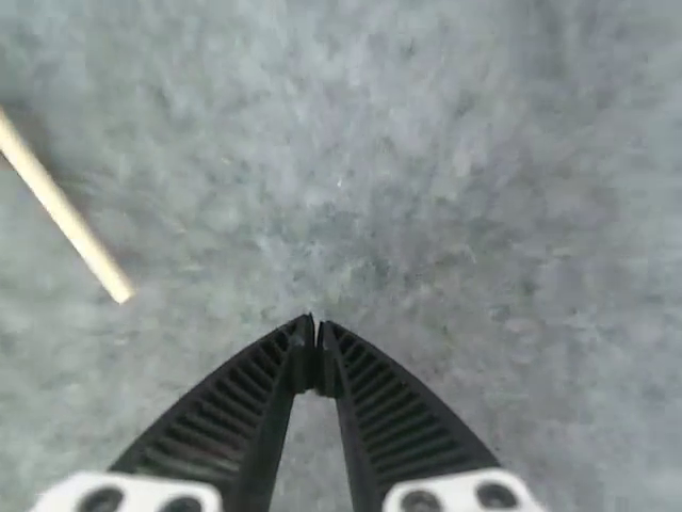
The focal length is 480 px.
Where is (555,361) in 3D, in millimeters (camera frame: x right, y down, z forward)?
(63, 32, 148)

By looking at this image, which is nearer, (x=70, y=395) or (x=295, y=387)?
(x=295, y=387)

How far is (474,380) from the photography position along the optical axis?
0.146 metres

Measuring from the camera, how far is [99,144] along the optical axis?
132 millimetres

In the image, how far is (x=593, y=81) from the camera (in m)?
0.142

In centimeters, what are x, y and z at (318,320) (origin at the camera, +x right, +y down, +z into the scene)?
(-1.0, 1.8, 14.0)

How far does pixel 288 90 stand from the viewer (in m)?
0.136

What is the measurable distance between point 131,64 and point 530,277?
0.422 feet

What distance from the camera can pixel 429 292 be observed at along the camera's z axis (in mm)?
143

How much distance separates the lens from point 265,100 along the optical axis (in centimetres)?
13.5

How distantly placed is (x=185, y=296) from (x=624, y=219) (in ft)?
0.432

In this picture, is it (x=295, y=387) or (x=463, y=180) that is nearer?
(x=295, y=387)

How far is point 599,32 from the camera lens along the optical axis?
14.1 centimetres

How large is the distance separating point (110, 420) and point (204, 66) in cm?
10.3

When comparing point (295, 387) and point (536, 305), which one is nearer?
point (295, 387)

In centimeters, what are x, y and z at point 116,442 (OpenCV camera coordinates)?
(-6.8, 5.4, 14.0)

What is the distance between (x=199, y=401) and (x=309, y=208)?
64mm

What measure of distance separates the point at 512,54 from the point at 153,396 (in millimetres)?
142

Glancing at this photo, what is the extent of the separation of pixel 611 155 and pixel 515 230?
0.036 metres

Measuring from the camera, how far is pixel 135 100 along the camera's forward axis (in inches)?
5.20

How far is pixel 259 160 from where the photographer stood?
5.36 inches
